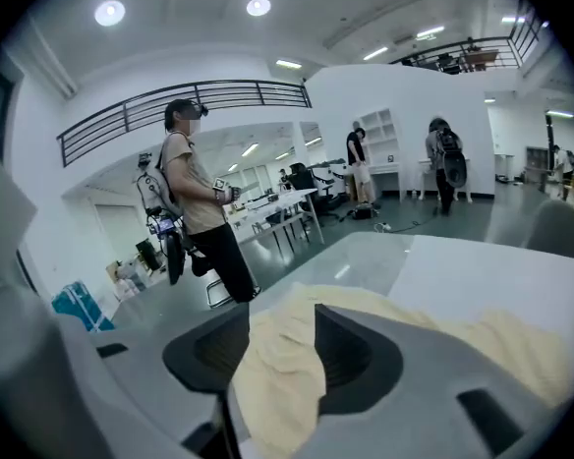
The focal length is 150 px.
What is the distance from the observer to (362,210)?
7.578ft

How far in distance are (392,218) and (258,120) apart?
3357 mm

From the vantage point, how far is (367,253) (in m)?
0.357

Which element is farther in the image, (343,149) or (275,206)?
(343,149)

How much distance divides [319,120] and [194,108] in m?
4.041

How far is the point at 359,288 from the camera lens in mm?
253

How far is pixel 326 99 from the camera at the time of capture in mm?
3144

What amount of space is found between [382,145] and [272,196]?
2.888 m

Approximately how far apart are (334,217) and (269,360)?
109.47 inches

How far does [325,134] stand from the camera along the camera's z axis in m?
3.693

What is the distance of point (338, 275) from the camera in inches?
12.46

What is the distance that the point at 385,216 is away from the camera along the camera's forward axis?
2154mm

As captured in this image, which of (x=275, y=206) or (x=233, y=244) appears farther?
(x=275, y=206)

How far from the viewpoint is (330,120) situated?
3.376m

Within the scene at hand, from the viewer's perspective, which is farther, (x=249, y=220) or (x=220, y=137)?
(x=220, y=137)

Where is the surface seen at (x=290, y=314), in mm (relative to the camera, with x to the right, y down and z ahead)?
(7, 140, 225)

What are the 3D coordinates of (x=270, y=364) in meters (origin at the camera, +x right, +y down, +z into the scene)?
(-0.020, 0.184, 0.159)

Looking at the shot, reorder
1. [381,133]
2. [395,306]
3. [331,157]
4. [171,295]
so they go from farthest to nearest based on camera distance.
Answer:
[331,157] > [381,133] > [171,295] > [395,306]

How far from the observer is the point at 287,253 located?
6.722ft

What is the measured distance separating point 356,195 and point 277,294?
3.576 metres

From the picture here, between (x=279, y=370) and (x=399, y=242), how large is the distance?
0.396m

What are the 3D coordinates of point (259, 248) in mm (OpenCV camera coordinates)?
(-455, 315, 2454)

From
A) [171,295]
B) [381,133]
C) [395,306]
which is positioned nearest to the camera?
[395,306]
